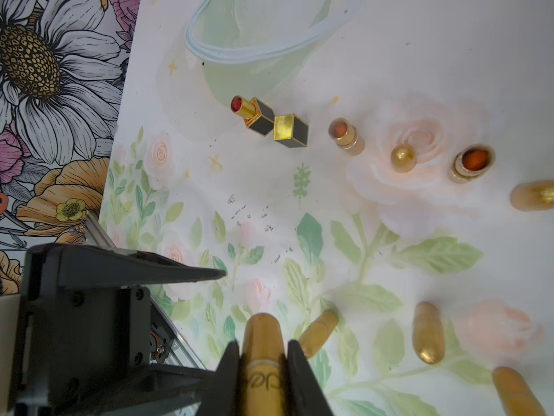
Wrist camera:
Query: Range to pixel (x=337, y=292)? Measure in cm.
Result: That's 25 centimetres.
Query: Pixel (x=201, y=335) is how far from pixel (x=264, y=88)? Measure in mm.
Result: Best guess: 350 millimetres.
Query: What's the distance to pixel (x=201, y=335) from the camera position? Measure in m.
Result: I'd say 0.36 metres.
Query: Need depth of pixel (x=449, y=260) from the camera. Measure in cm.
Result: It's roughly 20 centimetres from the lens.
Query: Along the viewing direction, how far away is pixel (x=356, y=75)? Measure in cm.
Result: 24 centimetres, roughly.
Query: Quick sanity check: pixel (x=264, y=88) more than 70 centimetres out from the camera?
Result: no
